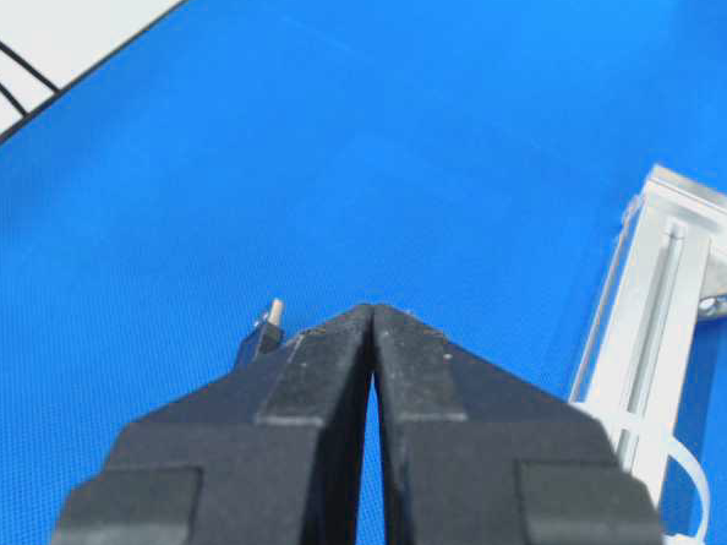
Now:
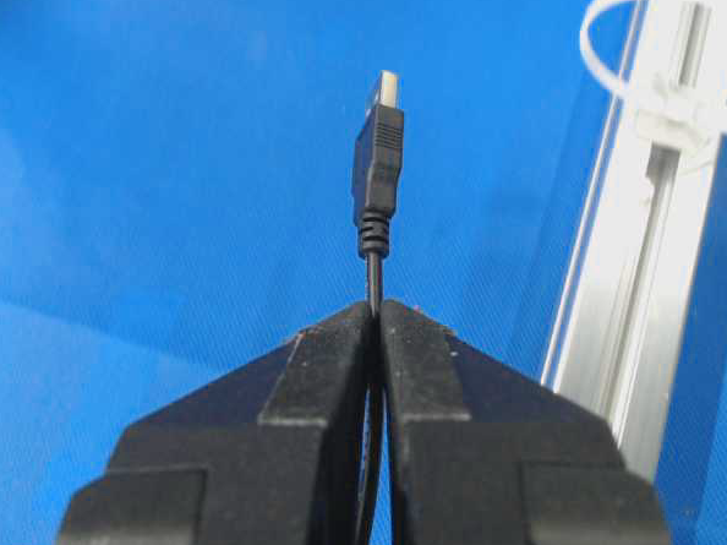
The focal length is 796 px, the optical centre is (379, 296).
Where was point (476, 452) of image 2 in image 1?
on the gripper
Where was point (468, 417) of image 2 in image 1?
on the gripper
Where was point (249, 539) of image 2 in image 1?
on the gripper
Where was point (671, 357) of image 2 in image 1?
out of view
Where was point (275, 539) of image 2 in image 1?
on the gripper
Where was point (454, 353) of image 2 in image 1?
on the gripper
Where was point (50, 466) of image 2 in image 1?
out of view
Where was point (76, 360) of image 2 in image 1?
out of view
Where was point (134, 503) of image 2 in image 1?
on the gripper
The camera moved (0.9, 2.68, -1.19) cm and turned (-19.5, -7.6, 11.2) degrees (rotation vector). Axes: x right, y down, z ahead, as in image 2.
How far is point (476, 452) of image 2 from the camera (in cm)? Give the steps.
Same point in image 1: it moves with the camera, so can't triangulate
Depth ≈ 8.5 cm
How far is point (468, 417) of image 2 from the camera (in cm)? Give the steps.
Same point in image 1: it moves with the camera, so can't triangulate
Depth ≈ 9.4 cm
